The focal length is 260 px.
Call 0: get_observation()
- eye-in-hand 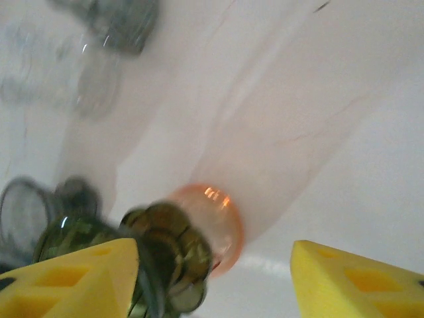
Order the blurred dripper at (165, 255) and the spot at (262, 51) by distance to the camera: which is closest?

blurred dripper at (165, 255)

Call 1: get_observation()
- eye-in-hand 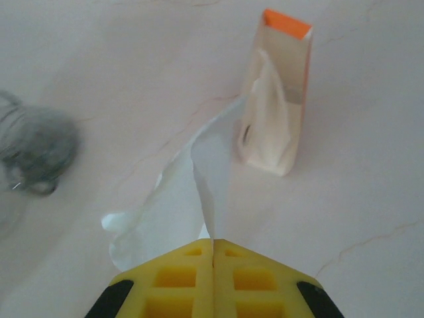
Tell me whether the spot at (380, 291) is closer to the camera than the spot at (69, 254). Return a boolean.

True

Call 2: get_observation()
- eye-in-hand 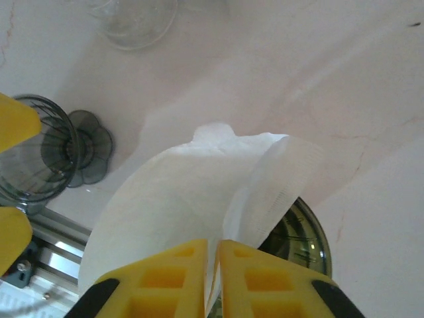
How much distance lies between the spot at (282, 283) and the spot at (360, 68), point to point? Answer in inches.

11.1

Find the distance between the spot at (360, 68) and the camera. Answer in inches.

10.9

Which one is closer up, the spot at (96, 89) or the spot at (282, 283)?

spot at (282, 283)

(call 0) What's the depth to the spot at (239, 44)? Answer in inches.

11.1

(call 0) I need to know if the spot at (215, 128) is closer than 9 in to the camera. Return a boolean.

False

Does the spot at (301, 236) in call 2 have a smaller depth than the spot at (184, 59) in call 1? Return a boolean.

True

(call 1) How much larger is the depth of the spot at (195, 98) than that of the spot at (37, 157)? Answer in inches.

2.3

